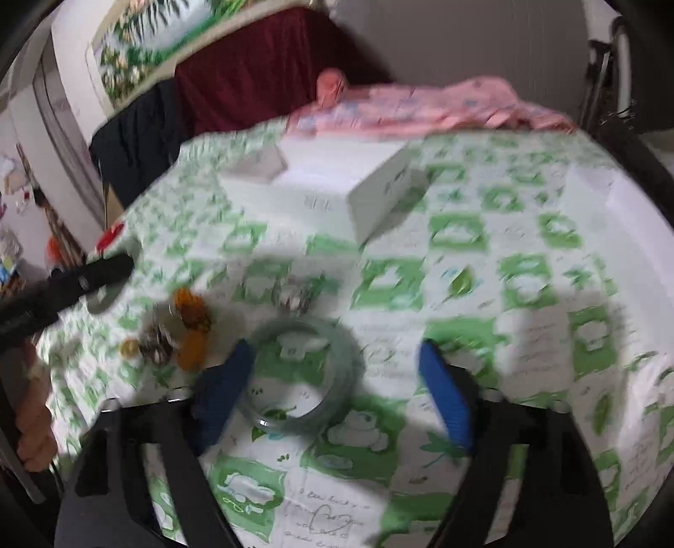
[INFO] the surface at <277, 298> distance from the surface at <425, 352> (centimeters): 10.5
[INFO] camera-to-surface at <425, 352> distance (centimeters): 11.0
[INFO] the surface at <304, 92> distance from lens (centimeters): 44.8
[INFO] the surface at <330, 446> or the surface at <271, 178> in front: surface at <330, 446>
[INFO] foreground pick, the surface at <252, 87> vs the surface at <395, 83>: surface at <252, 87>
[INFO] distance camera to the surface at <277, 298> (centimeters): 17.4
